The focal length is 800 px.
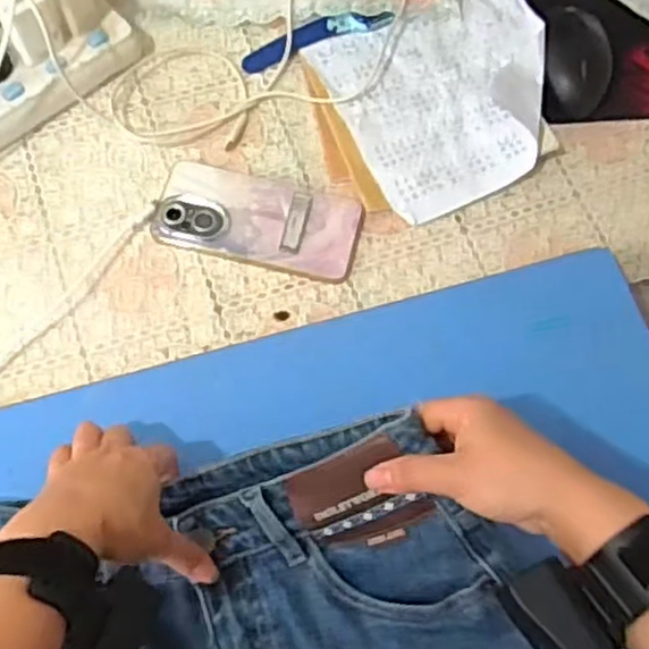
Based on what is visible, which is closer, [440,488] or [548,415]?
[440,488]

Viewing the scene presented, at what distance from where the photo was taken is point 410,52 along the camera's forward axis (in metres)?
0.73

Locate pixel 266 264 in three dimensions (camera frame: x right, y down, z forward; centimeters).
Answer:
(-4.7, -4.8, 64.7)

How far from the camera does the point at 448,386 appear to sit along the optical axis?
622mm

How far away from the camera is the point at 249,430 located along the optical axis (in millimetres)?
590

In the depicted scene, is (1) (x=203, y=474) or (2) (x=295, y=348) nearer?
(1) (x=203, y=474)

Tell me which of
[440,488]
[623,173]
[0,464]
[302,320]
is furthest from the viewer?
[623,173]

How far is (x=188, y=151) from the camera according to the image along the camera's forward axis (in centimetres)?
68.9

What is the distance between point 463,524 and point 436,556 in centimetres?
2.5

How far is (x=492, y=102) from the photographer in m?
0.71

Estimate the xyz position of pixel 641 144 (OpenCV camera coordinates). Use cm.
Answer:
(28.6, -16.2, 71.9)

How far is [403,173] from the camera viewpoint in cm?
68.1

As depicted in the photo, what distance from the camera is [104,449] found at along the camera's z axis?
488 millimetres

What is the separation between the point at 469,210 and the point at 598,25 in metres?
0.22

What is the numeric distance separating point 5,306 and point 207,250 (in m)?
0.16

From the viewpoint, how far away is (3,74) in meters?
0.66

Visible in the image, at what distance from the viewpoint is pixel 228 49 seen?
736mm

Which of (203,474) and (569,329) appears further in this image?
(569,329)

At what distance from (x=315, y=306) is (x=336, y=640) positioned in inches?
10.17

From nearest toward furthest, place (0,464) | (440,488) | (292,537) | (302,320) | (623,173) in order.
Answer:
(440,488), (292,537), (0,464), (302,320), (623,173)

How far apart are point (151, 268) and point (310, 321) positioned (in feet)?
0.45

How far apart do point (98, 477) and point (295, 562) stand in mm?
141

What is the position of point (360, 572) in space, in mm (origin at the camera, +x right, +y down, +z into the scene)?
(22, 154, 493)
